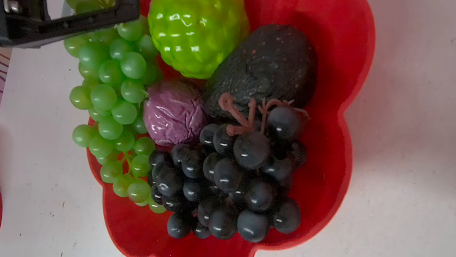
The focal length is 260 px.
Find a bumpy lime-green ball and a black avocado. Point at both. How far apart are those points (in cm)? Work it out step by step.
Bumpy lime-green ball: pixel (199, 25), depth ≈ 19.1 cm
Black avocado: pixel (269, 69), depth ≈ 17.0 cm
Difference across the image ≈ 6.1 cm
Depth difference = 19.1 − 17.0 = 2.1 cm
Distance = √(difference across the image² + depth difference²) = √(6.1² + 2.1²) = 6.5 cm
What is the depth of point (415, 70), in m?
0.173
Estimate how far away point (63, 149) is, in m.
0.380
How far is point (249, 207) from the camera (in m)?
0.152
